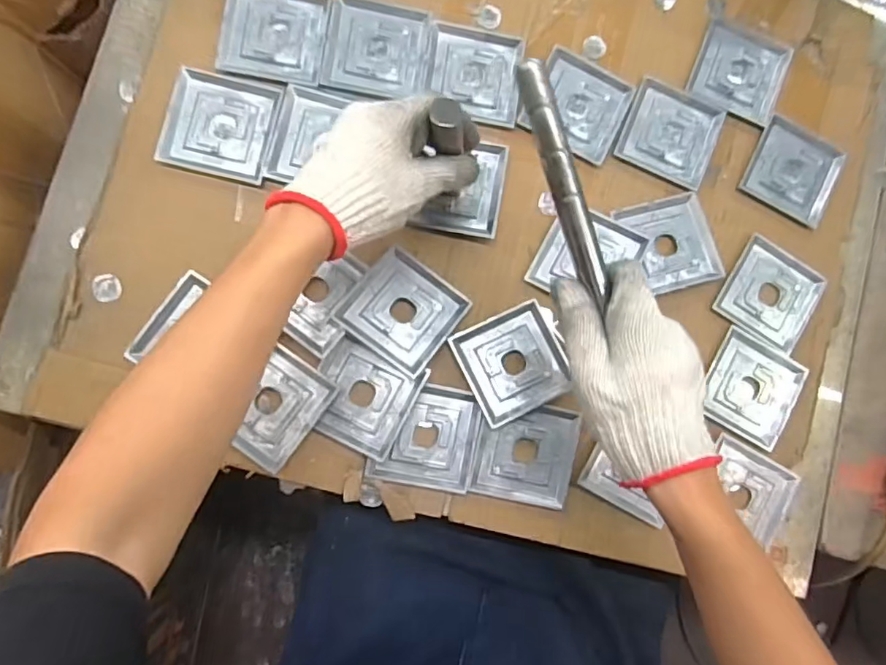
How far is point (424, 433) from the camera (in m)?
0.502
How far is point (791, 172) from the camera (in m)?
0.567
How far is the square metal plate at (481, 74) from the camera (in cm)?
53.8
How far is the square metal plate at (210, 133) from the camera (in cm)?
50.4
